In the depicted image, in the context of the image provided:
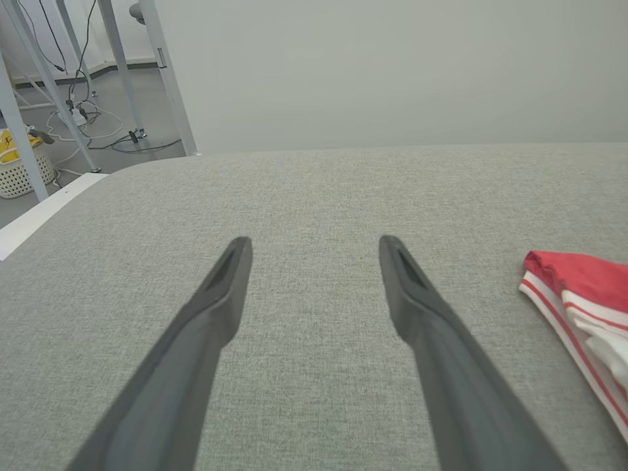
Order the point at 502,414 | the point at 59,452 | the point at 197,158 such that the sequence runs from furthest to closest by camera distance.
the point at 197,158, the point at 59,452, the point at 502,414

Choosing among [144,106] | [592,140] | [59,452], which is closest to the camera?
[59,452]

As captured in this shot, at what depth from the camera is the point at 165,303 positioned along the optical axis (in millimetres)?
226

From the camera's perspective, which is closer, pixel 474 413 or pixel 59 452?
pixel 474 413

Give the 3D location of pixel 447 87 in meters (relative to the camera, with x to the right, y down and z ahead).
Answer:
(0.240, -0.266, 0.565)

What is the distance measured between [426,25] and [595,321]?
51.1 centimetres

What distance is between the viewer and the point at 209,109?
0.639m

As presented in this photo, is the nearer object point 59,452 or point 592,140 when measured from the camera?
point 59,452

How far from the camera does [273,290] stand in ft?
0.742

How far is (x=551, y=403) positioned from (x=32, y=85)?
3.385 m

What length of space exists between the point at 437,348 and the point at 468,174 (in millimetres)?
304

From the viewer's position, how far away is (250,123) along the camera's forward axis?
0.650m

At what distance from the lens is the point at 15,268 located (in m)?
0.282

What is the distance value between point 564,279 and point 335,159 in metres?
0.260

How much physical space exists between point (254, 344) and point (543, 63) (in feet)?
2.110

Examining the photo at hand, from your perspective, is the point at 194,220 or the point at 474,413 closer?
the point at 474,413

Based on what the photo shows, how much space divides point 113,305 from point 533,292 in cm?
28.9

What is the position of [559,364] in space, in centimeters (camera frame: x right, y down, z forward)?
(13.5, 7.1, 17.6)

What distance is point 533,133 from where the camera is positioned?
0.604m

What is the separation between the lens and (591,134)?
1.941 ft

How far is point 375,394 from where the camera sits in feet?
0.565

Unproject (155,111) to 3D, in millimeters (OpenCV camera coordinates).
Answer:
(-913, -717, 1763)

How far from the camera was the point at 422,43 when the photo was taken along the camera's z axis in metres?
0.522
